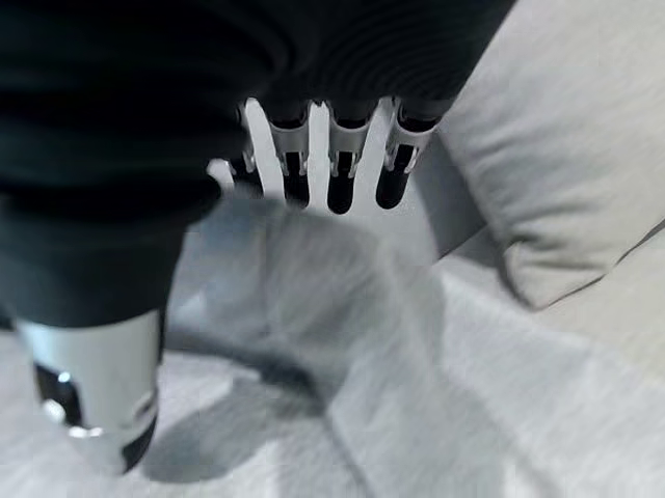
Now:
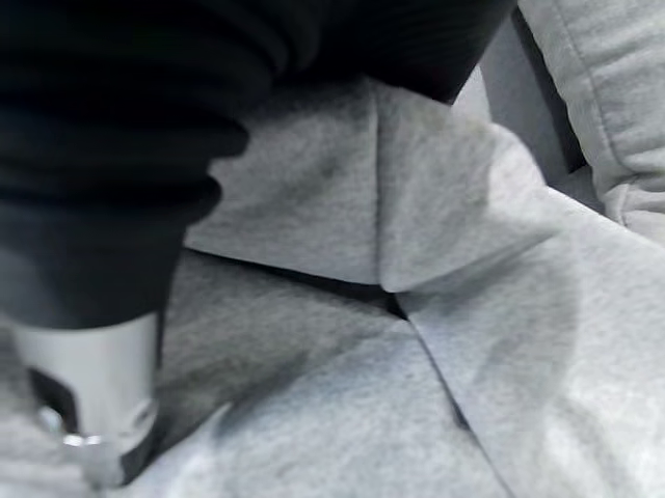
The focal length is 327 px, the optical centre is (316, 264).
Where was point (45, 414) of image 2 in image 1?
on the gripper
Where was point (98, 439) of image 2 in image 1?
on the gripper
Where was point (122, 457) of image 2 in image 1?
on the gripper
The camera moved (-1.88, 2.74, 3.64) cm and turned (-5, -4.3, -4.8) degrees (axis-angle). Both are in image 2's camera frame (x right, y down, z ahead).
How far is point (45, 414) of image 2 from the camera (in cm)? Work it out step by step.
In image 1: it moves with the camera, so can't triangulate
Depth by eye ≈ 6.3 cm
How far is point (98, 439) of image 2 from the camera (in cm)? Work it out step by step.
In image 1: it moves with the camera, so can't triangulate
Depth by eye ≈ 6.7 cm
